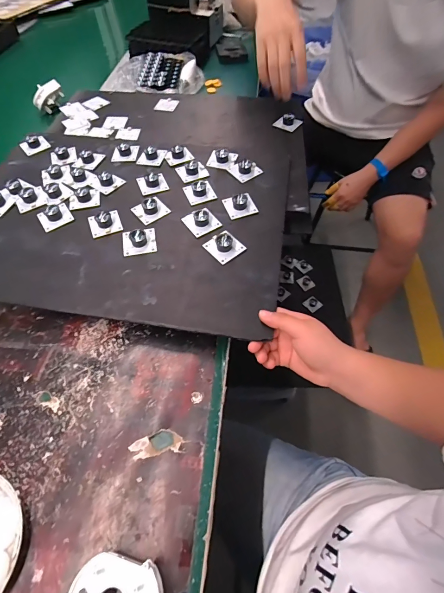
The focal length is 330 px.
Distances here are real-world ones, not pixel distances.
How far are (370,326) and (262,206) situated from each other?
100.9cm

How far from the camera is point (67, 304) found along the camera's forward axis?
394mm

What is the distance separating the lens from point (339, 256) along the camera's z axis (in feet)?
4.518

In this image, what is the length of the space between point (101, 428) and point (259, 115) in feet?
2.055

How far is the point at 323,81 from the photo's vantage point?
1.005m

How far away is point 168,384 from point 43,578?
0.191 m

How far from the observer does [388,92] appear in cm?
89.5

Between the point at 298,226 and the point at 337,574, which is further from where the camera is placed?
the point at 298,226

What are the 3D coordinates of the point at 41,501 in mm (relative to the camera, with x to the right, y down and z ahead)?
(-172, 195, 310)

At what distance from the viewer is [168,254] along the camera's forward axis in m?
0.435

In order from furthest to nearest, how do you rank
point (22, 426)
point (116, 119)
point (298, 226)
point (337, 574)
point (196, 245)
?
point (116, 119)
point (298, 226)
point (196, 245)
point (22, 426)
point (337, 574)

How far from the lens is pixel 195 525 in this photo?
0.980ft

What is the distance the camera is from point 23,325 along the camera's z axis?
16.56 inches

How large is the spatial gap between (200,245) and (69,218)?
20.0 centimetres

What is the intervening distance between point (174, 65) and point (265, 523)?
3.260 feet

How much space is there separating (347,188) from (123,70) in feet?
2.194

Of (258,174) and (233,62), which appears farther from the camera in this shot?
(233,62)

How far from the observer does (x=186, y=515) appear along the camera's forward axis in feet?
0.993

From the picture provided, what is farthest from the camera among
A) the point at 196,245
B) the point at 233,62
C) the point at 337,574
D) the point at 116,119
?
the point at 233,62

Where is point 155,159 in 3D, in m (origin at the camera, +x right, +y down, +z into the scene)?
(-0.113, -0.230, 0.549)

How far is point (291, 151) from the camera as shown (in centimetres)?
56.7

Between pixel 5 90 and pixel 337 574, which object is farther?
pixel 5 90

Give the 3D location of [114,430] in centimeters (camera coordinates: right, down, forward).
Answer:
(-11.4, 14.2, 34.5)
